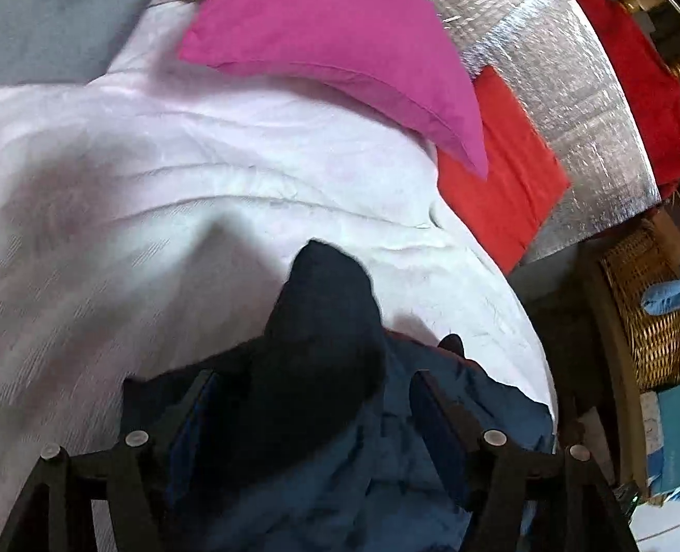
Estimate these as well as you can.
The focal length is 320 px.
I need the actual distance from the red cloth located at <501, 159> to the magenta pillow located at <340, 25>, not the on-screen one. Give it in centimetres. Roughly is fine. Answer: 61
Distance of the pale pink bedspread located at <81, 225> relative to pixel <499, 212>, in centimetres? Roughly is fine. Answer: 75
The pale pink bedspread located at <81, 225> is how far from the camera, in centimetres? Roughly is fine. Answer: 13
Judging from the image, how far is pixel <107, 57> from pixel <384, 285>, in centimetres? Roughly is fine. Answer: 35
